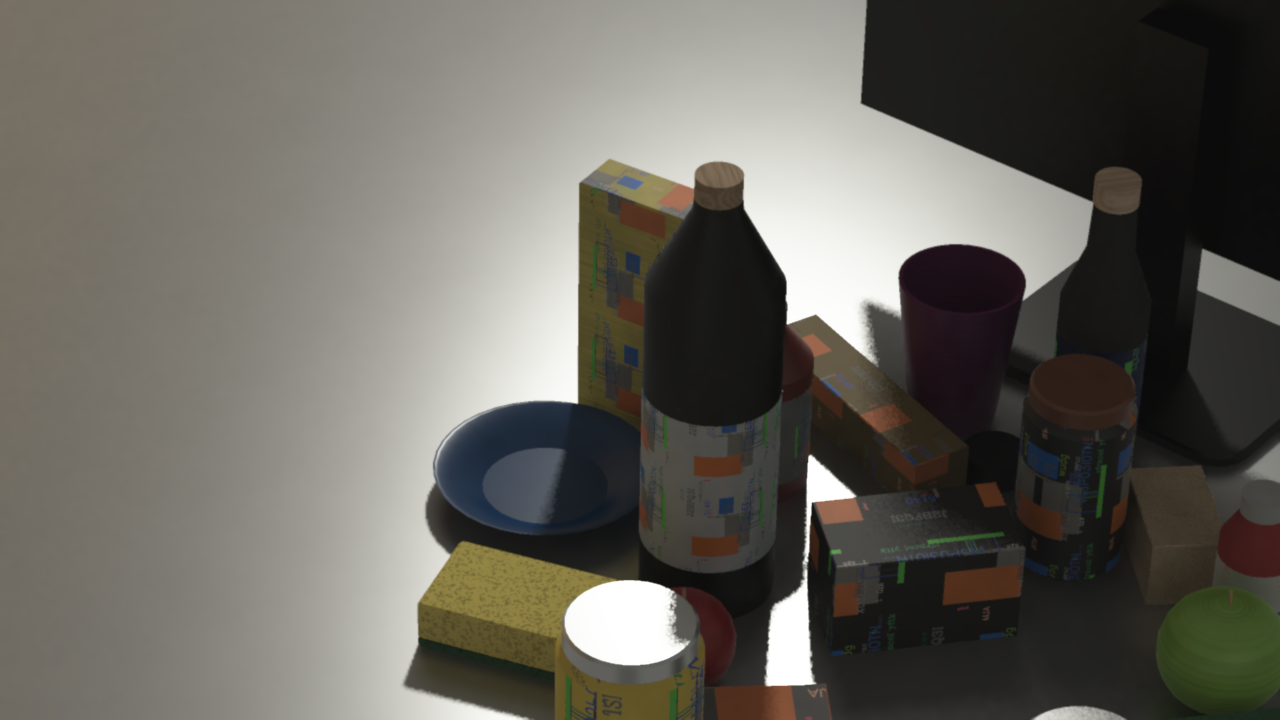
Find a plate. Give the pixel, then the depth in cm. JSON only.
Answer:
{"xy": [541, 467], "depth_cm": 250.5}

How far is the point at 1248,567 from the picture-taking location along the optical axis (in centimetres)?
231.4

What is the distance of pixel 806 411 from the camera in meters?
2.458

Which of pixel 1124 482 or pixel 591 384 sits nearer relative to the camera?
pixel 1124 482

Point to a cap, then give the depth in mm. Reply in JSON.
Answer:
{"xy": [993, 459], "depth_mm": 2493}

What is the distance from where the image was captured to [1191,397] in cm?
257.3

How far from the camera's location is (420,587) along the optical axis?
2404 mm

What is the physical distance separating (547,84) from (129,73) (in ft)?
1.081

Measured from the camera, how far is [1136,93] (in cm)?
248.7

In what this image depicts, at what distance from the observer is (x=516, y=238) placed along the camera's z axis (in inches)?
107.93

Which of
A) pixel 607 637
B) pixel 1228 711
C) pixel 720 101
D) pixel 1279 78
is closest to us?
pixel 607 637

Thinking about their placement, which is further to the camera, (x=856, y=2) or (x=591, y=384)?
(x=856, y=2)

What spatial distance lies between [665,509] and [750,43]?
28.80 inches

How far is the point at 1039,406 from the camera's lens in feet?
7.726

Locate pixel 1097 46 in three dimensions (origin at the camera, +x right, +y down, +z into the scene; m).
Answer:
(0.311, -0.213, 2.526)

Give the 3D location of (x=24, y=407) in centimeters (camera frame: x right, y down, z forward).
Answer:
(-42.4, 3.3, 255.8)

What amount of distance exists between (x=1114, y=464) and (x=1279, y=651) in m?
0.169

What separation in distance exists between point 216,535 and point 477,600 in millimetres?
209

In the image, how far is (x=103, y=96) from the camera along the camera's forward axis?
114.03 inches
